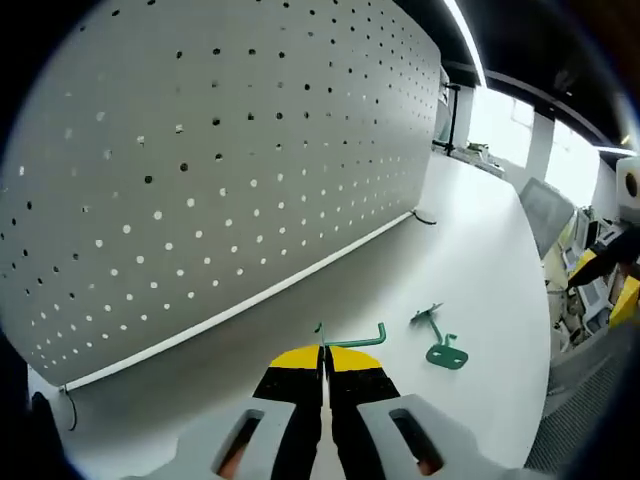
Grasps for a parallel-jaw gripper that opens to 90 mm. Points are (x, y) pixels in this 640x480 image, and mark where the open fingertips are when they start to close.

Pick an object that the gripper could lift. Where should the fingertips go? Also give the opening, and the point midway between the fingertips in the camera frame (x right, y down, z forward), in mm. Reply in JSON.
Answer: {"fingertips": [[415, 352], [469, 363]], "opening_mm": 66, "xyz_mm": [120, 110, 161]}

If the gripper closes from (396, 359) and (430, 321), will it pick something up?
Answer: No

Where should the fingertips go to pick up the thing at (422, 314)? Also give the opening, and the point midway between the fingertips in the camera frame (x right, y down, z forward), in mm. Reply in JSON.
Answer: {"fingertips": [[411, 305], [446, 330]], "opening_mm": 52, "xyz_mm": [119, 79, 205]}

